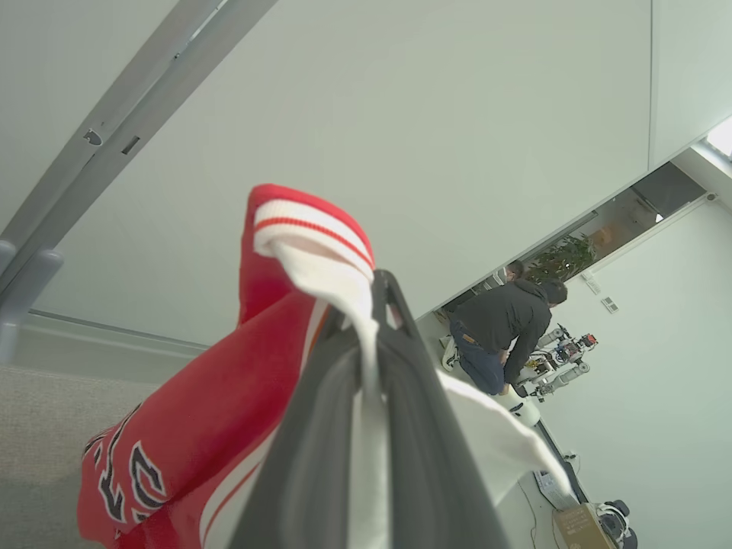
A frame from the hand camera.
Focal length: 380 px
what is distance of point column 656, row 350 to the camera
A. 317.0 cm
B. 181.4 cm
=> A
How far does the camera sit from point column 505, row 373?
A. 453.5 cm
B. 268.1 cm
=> B
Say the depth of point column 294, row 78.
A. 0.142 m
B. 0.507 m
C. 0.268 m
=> B
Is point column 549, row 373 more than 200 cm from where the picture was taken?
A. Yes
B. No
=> A
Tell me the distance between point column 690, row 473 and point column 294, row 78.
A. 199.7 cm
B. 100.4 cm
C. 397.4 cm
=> C
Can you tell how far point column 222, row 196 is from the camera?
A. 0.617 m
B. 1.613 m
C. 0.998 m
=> A
